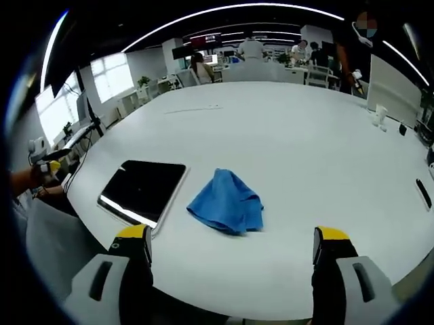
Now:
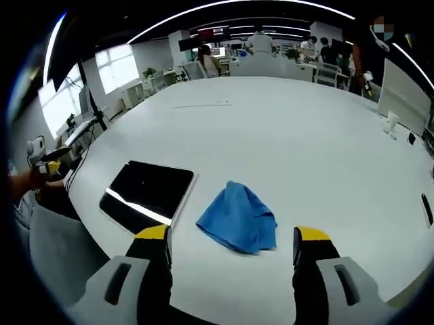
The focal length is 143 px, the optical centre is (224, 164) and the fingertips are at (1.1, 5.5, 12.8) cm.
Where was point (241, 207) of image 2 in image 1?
[227, 192]
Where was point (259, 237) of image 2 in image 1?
[245, 217]
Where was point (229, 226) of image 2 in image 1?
[217, 209]
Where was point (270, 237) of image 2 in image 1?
[257, 218]
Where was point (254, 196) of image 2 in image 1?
[240, 181]
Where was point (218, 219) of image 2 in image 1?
[206, 204]
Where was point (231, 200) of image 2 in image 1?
[218, 185]
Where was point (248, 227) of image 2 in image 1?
[234, 210]
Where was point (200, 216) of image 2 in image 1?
[191, 201]
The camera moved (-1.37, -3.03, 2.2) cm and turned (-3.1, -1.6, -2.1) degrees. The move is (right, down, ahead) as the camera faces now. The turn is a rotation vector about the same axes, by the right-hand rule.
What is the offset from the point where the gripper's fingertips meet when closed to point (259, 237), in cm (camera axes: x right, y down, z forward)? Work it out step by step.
Match in image 1: (245, 217)
Lens distortion: too large to triangulate
Estimated depth ≈ 16.8 cm
Right of the camera ≈ 4.6 cm
Down from the camera ≈ 9.6 cm
Offset = (right, down, depth) - fingertips = (4.6, 9.6, 16.8) - (1.1, 5.5, 12.8) = (3.5, 4.1, 4.0) cm
Would closing now pinch that exact spot? no
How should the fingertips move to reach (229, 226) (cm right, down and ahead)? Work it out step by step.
Match in image 1: (217, 209)
Lens distortion: too large to triangulate
Estimated depth ≈ 17.4 cm
Right of the camera ≈ 0.7 cm
Down from the camera ≈ 8.1 cm
Offset = (right, down, depth) - fingertips = (0.7, 8.1, 17.4) - (1.1, 5.5, 12.8) = (-0.4, 2.6, 4.6) cm
Would closing now pinch that exact spot? no
